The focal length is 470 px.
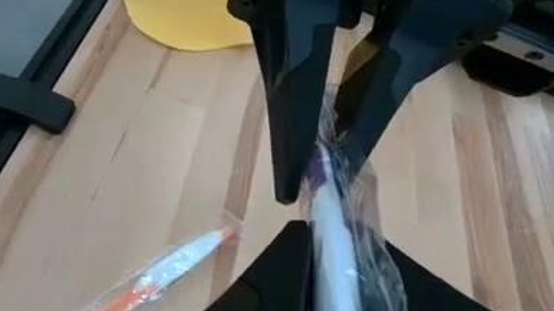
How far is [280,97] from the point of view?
13.9 cm

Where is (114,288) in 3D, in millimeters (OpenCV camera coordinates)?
(-87, 72, 251)

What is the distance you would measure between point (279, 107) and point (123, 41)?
0.254 metres

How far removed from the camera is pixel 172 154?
0.313 m

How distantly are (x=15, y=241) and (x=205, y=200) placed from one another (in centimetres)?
10.9

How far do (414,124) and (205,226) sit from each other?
8.91 inches

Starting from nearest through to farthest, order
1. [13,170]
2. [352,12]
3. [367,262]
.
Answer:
[367,262]
[352,12]
[13,170]

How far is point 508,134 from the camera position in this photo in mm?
470

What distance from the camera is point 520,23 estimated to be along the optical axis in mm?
165

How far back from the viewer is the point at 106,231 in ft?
0.879

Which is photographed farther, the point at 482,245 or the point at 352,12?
the point at 482,245

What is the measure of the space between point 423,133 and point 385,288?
0.370 m

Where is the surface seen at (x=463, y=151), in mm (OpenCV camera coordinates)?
(172, -3, 428)

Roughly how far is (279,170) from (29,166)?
0.199 metres

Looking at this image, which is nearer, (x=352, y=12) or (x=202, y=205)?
(x=352, y=12)

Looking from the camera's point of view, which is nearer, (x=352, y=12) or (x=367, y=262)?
(x=367, y=262)

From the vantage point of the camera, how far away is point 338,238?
0.288 ft

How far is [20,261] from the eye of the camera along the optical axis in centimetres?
24.3

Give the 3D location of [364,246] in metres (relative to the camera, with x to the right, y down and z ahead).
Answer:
(0.017, 0.017, 0.089)

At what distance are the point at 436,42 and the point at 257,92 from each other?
0.786 feet

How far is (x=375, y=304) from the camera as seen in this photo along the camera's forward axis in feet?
0.240

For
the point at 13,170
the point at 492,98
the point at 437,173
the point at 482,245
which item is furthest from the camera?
the point at 492,98

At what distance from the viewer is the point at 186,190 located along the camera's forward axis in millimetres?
302
